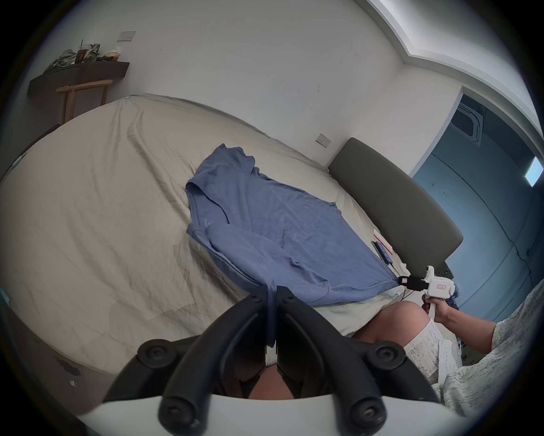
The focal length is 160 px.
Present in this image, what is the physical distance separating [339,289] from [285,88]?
147.2cm

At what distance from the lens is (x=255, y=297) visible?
92mm

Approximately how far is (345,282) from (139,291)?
1.458ft

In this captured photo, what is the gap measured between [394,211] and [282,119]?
1.22m

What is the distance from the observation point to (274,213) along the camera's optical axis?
1.474 feet

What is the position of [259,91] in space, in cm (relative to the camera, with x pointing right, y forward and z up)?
(-10.6, 105.5, 104.2)

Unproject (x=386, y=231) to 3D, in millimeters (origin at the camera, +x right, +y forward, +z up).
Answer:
(876, 1038, -97)

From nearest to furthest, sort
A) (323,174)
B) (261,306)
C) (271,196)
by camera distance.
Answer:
(261,306)
(271,196)
(323,174)

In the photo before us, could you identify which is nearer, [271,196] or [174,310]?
[174,310]

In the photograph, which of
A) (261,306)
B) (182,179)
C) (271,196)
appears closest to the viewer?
(261,306)

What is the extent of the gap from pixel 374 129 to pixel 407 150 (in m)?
0.46

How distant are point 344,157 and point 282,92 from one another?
2.976ft

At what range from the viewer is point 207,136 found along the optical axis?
615 millimetres

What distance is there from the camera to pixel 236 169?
1.660 ft

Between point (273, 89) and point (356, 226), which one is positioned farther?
point (273, 89)

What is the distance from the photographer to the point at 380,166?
1159 mm

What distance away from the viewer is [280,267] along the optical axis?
0.826 ft

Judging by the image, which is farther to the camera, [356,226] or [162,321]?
[356,226]

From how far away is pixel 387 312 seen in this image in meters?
0.34

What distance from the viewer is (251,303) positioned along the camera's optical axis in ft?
0.28

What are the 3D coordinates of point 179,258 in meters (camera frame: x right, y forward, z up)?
(-0.142, 0.217, -0.061)

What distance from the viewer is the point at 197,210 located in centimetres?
30.0
